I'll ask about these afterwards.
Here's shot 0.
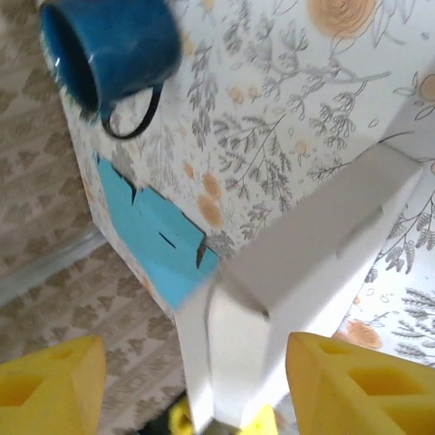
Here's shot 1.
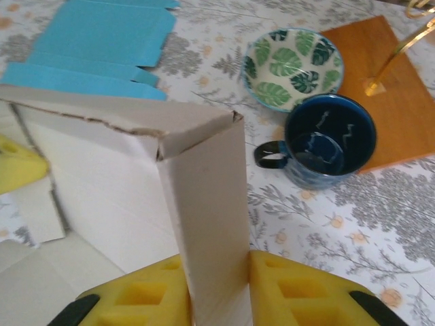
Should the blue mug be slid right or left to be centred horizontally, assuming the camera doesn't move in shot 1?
left

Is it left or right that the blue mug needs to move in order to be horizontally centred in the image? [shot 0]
right

